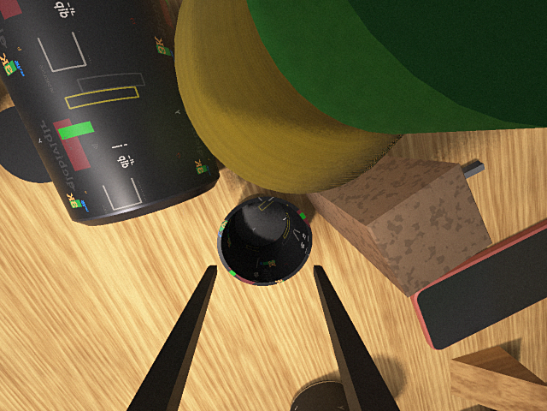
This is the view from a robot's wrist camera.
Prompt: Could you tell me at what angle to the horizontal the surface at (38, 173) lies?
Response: approx. 0 degrees

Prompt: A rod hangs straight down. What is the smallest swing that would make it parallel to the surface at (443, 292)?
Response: approx. 90 degrees

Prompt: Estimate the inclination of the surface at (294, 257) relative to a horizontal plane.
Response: approx. 81 degrees

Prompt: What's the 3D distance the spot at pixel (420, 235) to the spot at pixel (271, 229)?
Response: approx. 11.7 centimetres

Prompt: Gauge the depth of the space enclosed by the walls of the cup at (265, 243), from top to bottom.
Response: approx. 4.0 centimetres

